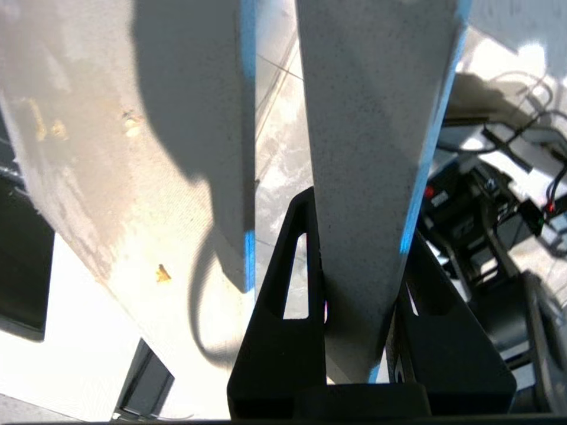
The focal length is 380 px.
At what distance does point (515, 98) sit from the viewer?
818 millimetres

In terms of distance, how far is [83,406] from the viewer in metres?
0.515

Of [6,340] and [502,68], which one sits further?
[502,68]

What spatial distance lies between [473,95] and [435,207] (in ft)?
0.905

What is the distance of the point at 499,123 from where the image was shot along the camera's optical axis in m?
0.842

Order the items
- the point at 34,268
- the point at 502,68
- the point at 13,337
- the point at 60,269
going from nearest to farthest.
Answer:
the point at 60,269 → the point at 13,337 → the point at 34,268 → the point at 502,68

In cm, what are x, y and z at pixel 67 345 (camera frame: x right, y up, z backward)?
(-23.6, -14.5, -43.1)

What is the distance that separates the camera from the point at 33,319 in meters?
0.467

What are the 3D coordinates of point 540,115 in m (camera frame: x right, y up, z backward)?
(0.587, 0.221, -0.828)

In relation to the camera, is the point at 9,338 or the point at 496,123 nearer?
the point at 9,338

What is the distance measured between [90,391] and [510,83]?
0.958m

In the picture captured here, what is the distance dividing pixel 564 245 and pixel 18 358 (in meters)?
1.096

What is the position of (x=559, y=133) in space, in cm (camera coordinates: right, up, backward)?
(65.7, 19.0, -85.9)

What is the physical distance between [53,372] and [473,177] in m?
0.903

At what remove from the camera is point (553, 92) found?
2.674 ft

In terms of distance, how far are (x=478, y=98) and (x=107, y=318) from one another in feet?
2.852

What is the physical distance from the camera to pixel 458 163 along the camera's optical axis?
0.914 m

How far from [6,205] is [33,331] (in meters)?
0.227

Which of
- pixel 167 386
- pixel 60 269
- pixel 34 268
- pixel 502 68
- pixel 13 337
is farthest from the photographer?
pixel 502 68

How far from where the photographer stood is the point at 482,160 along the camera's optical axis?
877mm

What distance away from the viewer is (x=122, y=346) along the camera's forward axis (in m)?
0.421

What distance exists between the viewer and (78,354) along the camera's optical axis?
439 mm

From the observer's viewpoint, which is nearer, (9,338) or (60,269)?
(60,269)
